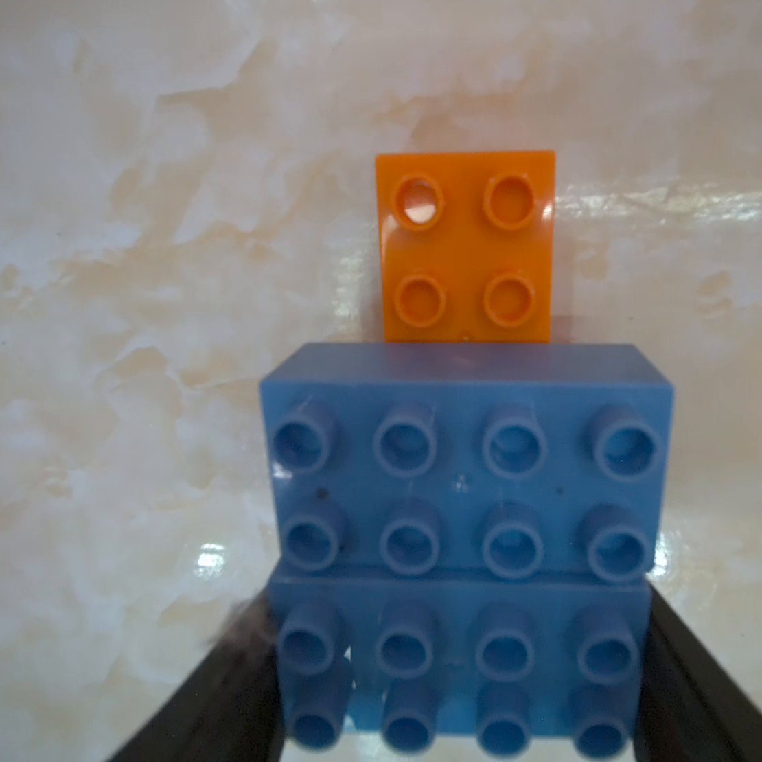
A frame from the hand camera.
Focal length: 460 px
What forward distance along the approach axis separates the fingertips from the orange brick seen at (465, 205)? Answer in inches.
Approximately 0.9 in
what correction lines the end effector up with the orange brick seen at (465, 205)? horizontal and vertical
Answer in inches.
Right 0.1 in, then up 2.8 in
